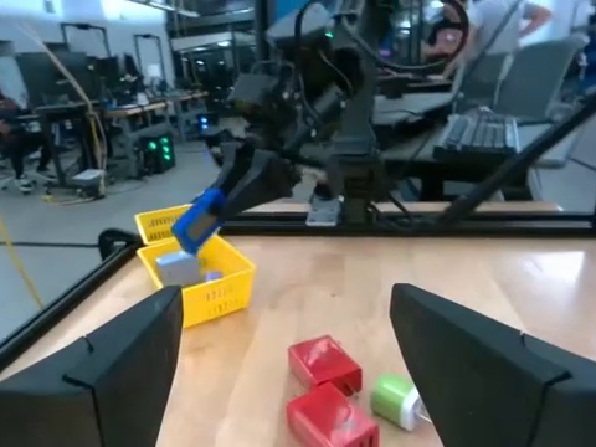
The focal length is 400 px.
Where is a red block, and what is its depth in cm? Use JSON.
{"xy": [320, 361], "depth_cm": 35.8}
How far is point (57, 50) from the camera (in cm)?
435.5
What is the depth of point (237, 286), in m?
0.474
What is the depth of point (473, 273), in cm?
52.4
